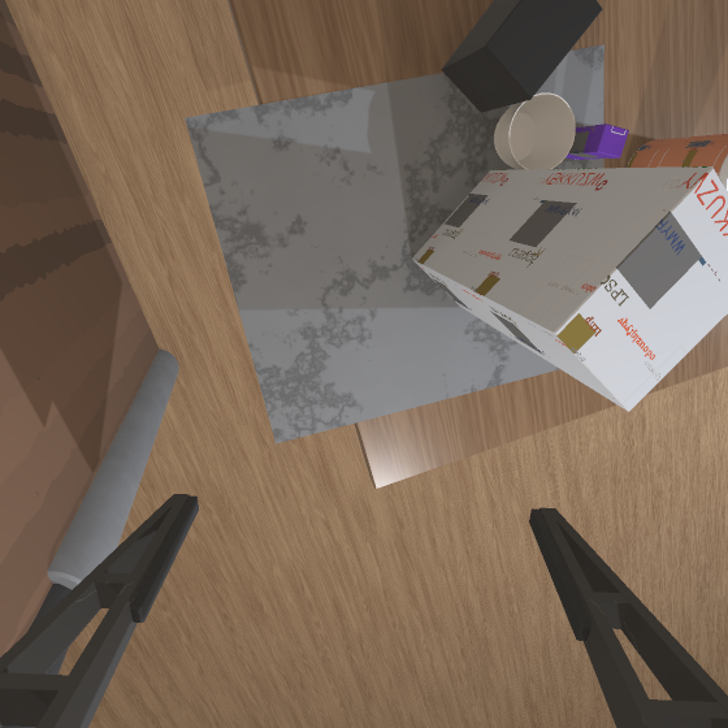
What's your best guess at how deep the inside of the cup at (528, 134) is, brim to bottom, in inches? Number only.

1.9

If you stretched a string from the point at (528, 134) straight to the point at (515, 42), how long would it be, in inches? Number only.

4.9

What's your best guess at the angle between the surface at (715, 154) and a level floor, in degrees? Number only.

90

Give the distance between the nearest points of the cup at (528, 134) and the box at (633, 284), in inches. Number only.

0.2

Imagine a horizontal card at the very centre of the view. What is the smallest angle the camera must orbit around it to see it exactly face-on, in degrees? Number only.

23

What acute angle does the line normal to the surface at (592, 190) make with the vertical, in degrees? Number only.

90

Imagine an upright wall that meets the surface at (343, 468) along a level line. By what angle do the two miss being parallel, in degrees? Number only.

90

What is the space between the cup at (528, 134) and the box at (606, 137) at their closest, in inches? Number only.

0.5

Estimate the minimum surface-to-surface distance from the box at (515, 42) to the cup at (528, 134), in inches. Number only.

0.4

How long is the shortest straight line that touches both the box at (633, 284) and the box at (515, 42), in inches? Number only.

2.0

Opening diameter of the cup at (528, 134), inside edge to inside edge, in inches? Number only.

2.4

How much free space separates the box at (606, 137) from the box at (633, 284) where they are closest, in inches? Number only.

2.1

